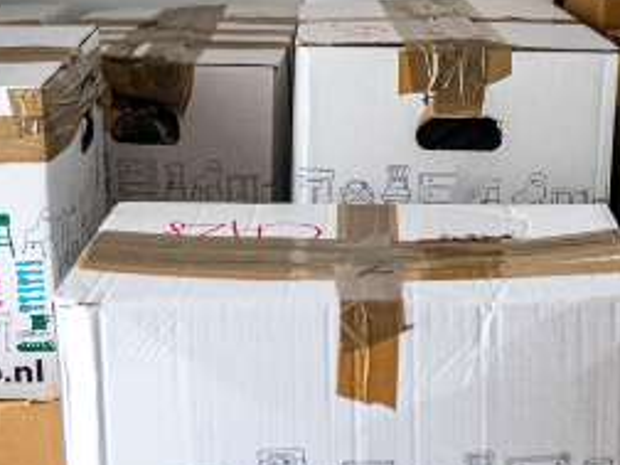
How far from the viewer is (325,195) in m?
1.39

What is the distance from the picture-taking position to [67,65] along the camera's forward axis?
1.33 metres

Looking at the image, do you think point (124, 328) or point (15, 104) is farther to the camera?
point (15, 104)

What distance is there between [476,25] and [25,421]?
2.21 feet

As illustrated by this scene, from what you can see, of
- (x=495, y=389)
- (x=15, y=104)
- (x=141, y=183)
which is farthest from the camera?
(x=141, y=183)

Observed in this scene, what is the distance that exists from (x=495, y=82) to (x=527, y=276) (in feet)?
1.27

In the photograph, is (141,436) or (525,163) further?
(525,163)

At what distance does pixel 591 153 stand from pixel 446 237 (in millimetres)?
301

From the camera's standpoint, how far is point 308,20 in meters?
1.60

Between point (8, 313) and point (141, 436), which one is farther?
point (8, 313)

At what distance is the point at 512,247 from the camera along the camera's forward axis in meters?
1.11

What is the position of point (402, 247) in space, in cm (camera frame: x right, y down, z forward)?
(8, 1, 112)

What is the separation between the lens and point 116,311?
976mm

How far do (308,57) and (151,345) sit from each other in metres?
0.49

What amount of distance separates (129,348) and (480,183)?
1.72 feet

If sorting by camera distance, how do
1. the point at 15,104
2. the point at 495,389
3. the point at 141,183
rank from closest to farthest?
the point at 495,389, the point at 15,104, the point at 141,183

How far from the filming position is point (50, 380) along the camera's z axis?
50.5 inches

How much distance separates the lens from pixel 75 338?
98cm

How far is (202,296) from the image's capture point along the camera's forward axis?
99 centimetres

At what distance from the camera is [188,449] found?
0.99m

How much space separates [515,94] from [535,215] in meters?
0.20

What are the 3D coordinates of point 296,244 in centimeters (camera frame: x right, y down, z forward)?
(-1, 1, 114)

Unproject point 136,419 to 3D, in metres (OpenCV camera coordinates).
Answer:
(-0.13, 0.14, 0.99)
